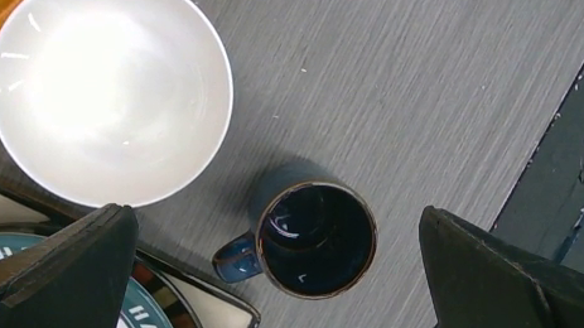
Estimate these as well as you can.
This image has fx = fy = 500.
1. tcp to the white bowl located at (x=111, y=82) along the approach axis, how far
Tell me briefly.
The white bowl: 137 millimeters.
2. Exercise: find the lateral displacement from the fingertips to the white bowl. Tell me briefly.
98 millimeters to the left, roughly.
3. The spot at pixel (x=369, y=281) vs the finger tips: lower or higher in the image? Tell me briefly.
The spot at pixel (x=369, y=281) is lower in the image.
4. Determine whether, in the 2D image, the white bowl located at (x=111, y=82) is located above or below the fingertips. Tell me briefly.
The white bowl located at (x=111, y=82) appears above the fingertips in the 2D image.
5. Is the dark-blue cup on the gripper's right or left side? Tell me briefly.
Right, as far as I can tell.
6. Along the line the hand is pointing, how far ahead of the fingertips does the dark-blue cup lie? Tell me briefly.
76 millimeters forward.
